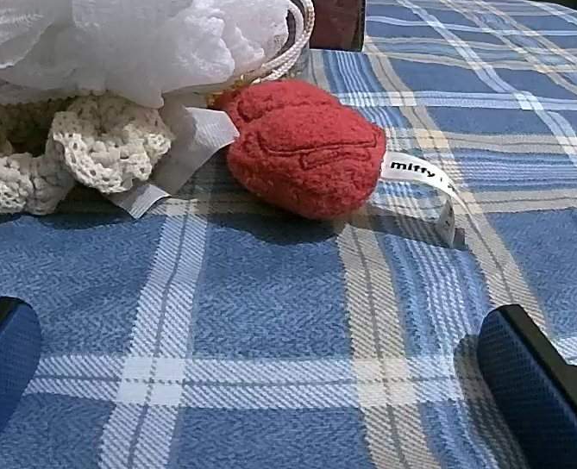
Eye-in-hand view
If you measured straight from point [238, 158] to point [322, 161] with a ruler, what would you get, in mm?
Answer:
Straight line: 23mm.
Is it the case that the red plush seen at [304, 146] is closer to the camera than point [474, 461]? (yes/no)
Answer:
no
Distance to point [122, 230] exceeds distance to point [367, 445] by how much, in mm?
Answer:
Just about 50mm.
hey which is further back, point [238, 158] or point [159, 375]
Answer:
Point [238, 158] is farther.
